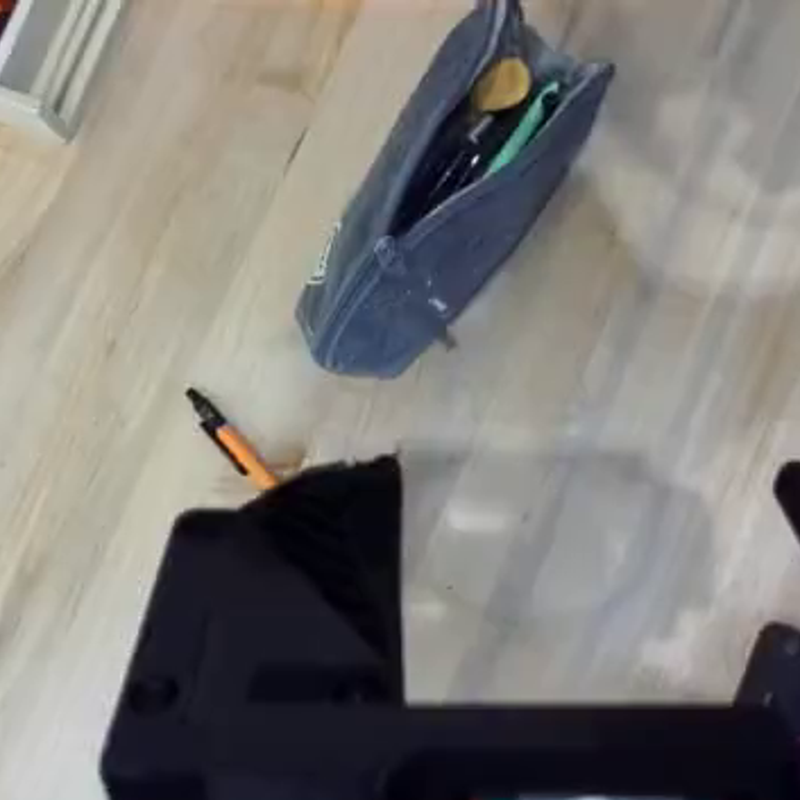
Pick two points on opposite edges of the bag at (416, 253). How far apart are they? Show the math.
True size ≈ 23.1 cm
Opposite edges: (345, 372), (542, 44)
Size in pixels = sqrt((542 - 345)^2 + (372 - 44)^2) = 383 px
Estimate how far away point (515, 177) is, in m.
0.454
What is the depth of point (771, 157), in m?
0.512
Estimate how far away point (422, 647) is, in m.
0.489
